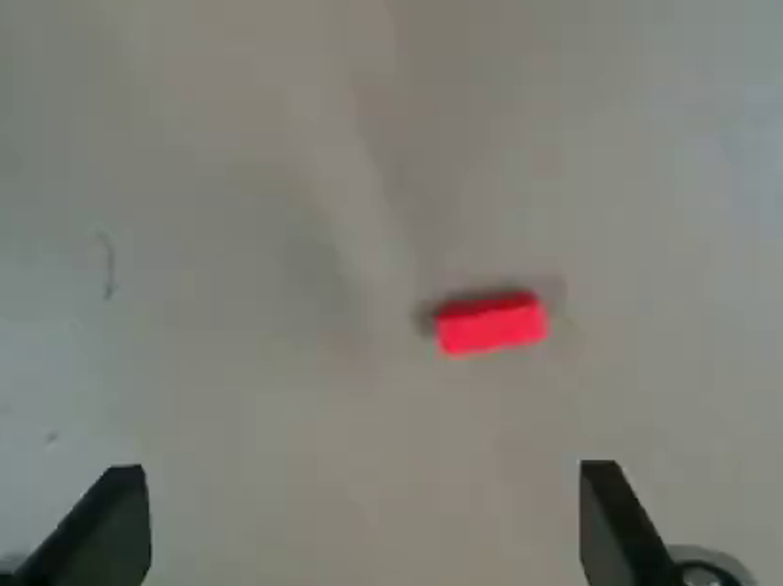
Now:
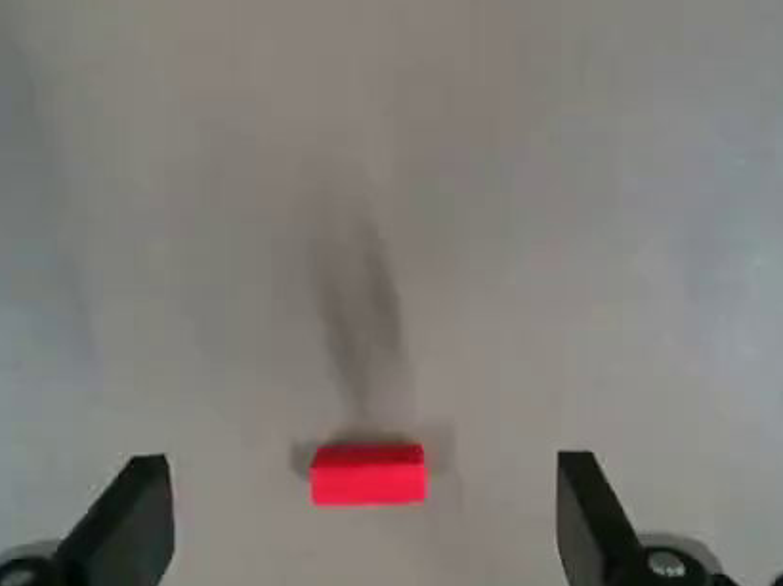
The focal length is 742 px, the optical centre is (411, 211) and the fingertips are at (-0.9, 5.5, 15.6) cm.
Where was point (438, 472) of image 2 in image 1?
[555, 314]
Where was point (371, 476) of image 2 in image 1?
[494, 321]
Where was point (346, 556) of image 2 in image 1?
[475, 402]
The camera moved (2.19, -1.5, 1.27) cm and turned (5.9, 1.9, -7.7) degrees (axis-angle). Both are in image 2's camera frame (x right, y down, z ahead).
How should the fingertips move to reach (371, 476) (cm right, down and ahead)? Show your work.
Match in image 1: (494, 321)
Lens distortion: small
Corrected for the turn = (494, 321) rotated by (-5.9, -1.9, 7.7) degrees = (450, 409)
Shift in x = 450 - 371 = 79 px
Pixels from centre = 450 - 411 = 39 px
Depth = (focal length * move right - pixels from centre * move ahead) / shift = (742 * 2.19 - 39 * 1.27) / 79 = (1624.98 - 49.53) / 79 = 1575.45 / 79 = 19.9 cm
Right of the camera = (x - centre x) * depth / focal length = (371 - 411) * 19.9 / 742 = -1.1 cm
Down from the camera = (y - centre y) * depth / focal length = (476 - 211) * 19.9 / 742 = 7.1 cm
Offset = (right, down, depth) - fingertips = (-1.1, 7.1, 19.9) - (-0.9, 5.5, 15.6) = (-0.2, 1.6, 4.3) cm
Between the fingers? no
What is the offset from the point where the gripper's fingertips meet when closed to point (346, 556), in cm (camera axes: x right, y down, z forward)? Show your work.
Match in image 1: (475, 402)
Lens distortion: small
Corrected for the turn = (475, 402) rotated by (-5.9, -1.9, 7.7) degrees = (420, 491)
Shift in x = 420 - 346 = 74 px
Pixels from centre = 420 - 411 = 9 px
Depth = (focal length * move right - pixels from centre * move ahead) / shift = (742 * 2.19 - 9 * 1.27) / 74 = (1624.98 - 11.43) / 74 = 1613.55 / 74 = 21.8 cm
Right of the camera = (x - centre x) * depth / focal length = (346 - 411) * 21.8 / 742 = -1.9 cm
Down from the camera = (y - centre y) * depth / focal length = (556 - 211) * 21.8 / 742 = 10.1 cm
Offset = (right, down, depth) - fingertips = (-1.9, 10.1, 21.8) - (-0.9, 5.5, 15.6) = (-1.0, 4.6, 6.2) cm
Between the fingers? no
